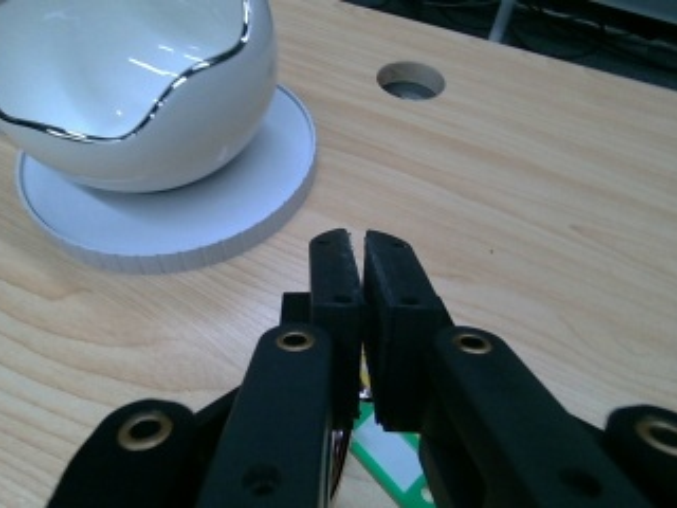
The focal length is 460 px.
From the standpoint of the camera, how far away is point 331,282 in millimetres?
87

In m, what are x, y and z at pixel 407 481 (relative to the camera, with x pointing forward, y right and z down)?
(0.172, 0.025, 0.085)

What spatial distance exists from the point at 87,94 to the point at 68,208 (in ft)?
0.218

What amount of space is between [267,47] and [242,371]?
0.469 feet

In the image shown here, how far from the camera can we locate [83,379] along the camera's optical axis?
191 millimetres

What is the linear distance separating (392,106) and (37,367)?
25.7cm

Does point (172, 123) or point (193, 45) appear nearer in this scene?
point (172, 123)

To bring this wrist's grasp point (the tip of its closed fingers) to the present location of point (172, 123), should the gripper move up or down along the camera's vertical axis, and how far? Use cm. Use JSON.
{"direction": "up", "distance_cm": 5.8}

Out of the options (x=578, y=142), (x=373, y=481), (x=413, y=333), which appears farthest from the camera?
(x=578, y=142)

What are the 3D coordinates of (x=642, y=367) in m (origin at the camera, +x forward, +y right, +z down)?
(0.210, 0.136, 0.051)

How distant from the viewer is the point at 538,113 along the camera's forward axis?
1.050 ft

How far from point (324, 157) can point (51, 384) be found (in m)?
0.186

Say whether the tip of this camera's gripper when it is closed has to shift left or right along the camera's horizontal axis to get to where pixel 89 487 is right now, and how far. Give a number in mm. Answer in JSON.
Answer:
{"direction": "left", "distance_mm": 31}

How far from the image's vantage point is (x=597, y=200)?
0.273 metres

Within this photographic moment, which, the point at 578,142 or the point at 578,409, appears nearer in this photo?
the point at 578,409

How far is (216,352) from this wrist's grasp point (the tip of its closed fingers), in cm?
11.3

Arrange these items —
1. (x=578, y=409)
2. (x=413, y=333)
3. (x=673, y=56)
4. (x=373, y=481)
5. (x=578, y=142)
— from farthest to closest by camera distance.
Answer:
(x=673, y=56), (x=578, y=142), (x=578, y=409), (x=373, y=481), (x=413, y=333)

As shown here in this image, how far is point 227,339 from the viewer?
206mm

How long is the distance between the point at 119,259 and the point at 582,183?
264 millimetres

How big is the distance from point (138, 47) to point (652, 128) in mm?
334

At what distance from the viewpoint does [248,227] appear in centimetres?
22.7

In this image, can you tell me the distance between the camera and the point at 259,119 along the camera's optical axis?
0.721 ft

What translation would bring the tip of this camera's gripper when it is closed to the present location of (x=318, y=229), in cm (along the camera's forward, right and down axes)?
(13.4, -1.5, -2.0)

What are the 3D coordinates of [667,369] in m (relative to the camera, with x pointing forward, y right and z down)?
(0.211, 0.147, 0.052)

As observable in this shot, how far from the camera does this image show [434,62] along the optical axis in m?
0.354

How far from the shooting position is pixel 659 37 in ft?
5.599

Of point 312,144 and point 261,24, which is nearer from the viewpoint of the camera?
point 261,24
